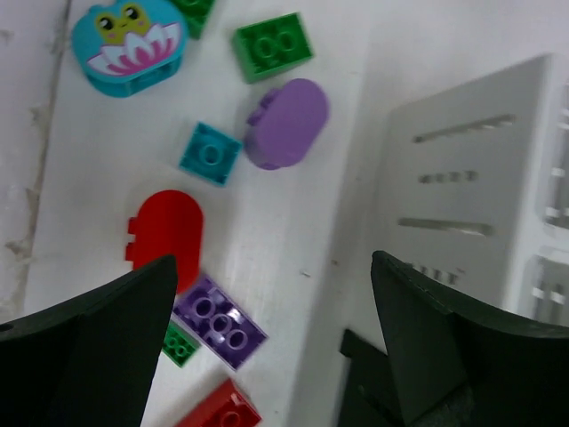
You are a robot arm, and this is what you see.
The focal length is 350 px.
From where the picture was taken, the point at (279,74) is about 10 in away.
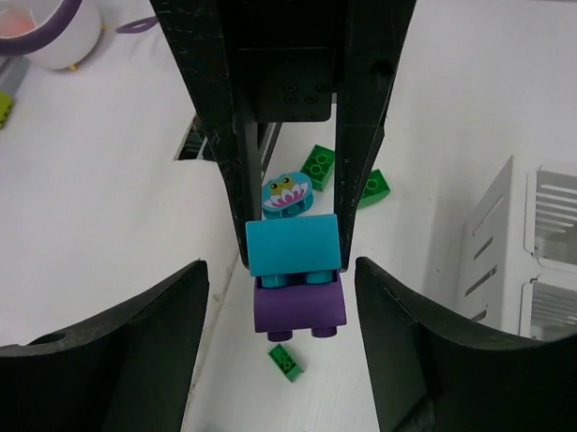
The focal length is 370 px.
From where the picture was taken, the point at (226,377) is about 14 in away.
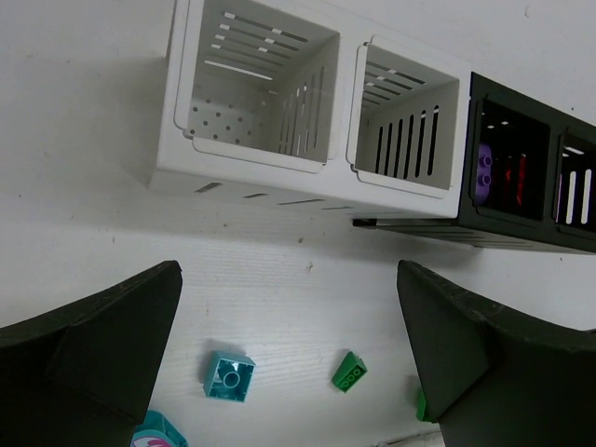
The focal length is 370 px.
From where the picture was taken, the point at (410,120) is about 11 in away.
